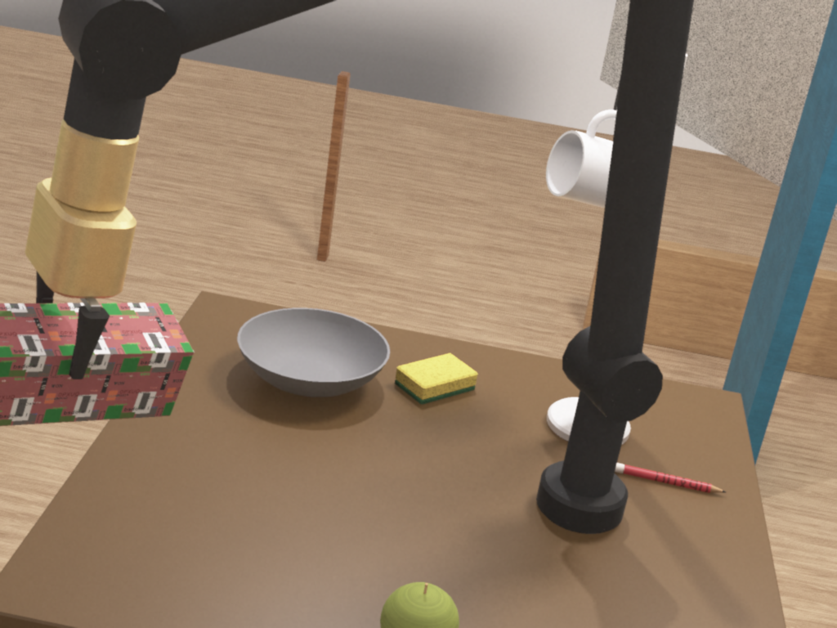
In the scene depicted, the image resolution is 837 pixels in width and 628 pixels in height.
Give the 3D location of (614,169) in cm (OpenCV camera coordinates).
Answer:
(18.0, -13.3, 115.1)

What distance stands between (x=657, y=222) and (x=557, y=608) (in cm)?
37.9

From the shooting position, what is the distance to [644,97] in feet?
3.616

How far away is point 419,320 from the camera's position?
3.800 meters

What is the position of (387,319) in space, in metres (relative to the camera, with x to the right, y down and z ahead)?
(-0.095, 0.016, 3.774)

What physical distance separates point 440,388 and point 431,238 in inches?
114.04

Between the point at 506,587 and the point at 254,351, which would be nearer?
the point at 506,587

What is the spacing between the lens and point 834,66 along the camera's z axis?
9.255ft

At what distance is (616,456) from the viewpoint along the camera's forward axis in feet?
4.257

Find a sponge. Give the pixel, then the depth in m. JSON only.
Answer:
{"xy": [436, 379], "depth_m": 1.506}

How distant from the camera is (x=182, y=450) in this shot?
52.80 inches

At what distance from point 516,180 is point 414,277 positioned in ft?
3.710

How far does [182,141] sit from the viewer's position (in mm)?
4898

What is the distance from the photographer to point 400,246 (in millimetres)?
4277

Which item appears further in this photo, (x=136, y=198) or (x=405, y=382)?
(x=136, y=198)

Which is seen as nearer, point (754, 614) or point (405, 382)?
point (754, 614)

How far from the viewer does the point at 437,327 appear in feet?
12.377

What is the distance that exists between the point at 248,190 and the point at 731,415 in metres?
3.174
